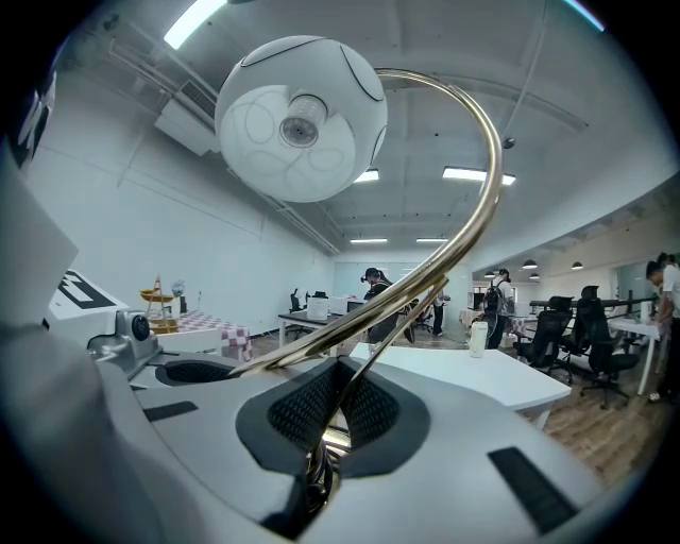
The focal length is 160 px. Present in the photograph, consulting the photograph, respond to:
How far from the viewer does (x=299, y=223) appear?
12.346 feet

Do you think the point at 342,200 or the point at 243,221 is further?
the point at 342,200

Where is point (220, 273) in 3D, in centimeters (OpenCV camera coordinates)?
(-202.7, -4.4, 231.7)

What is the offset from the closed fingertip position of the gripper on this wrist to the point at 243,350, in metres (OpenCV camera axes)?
(-0.696, 0.480, 0.886)

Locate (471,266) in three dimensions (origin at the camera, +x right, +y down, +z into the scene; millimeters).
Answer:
(4658, -361, 4846)

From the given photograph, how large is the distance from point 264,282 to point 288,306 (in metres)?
1.055

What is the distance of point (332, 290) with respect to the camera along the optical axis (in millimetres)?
5924

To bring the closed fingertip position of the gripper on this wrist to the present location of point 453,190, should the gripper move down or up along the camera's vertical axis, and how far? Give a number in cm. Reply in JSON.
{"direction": "up", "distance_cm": 212.5}

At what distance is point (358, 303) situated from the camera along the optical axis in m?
2.075

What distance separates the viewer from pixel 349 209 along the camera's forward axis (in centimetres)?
479.0

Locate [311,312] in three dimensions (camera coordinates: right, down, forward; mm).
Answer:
(-345, 428, 1821)

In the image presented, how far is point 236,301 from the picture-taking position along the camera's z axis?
8.605 ft

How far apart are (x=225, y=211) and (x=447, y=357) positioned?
11.088ft

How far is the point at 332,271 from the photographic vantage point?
6005mm

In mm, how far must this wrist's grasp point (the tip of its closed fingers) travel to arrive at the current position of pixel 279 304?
3960

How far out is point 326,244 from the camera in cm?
517.1

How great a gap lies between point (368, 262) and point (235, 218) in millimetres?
4340

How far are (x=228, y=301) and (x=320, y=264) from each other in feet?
11.246

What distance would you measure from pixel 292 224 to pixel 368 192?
2.139 meters

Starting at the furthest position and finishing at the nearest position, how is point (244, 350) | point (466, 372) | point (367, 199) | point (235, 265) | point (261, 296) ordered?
point (367, 199)
point (261, 296)
point (235, 265)
point (244, 350)
point (466, 372)

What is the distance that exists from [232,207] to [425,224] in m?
5.304

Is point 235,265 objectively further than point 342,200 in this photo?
No

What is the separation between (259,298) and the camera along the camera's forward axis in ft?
10.328

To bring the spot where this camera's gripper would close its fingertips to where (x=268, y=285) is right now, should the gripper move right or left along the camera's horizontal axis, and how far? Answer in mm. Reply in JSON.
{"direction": "left", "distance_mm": 1615}

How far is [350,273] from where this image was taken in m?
5.825

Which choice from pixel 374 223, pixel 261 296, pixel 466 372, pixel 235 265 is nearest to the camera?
pixel 466 372

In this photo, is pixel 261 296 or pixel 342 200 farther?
pixel 342 200
